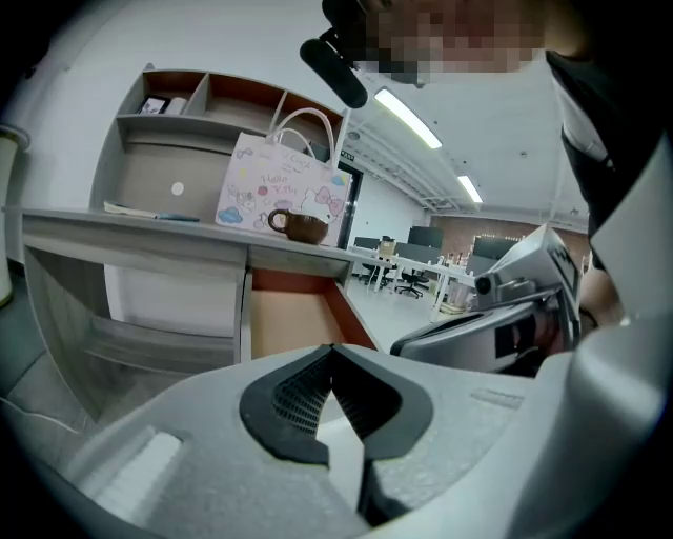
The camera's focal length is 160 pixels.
What's the camera's distance to the open drawer @ 288,320? Measure in centimetres. Number only. 29.1
distance camera the brown mug @ 300,225
Measure in centimetres. Number only. 31.8
distance from camera to the pink-printed gift bag @ 282,190? Measure in centimetres. Number only. 39.4
